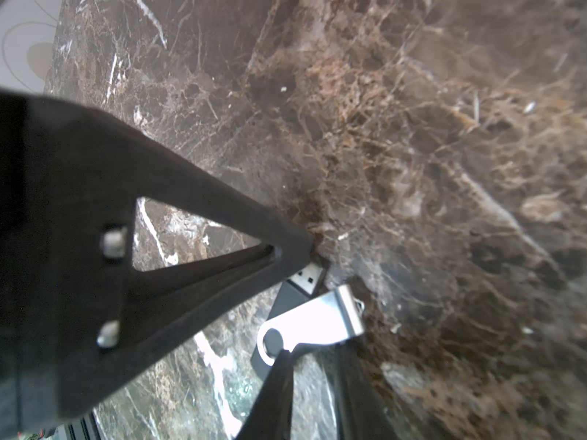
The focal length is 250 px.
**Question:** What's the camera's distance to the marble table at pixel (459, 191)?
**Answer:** 7.6 centimeters.

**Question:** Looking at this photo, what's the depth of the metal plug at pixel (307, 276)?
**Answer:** 10.7 centimeters.

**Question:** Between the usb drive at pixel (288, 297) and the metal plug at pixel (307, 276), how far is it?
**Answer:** 1.4 centimeters.

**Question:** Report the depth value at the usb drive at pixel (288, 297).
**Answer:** 11.2 centimeters.

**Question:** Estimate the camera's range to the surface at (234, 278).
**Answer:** 8.8 centimeters.

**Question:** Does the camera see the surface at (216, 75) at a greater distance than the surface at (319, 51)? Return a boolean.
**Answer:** True

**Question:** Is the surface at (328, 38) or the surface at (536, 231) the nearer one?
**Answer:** The surface at (536, 231).

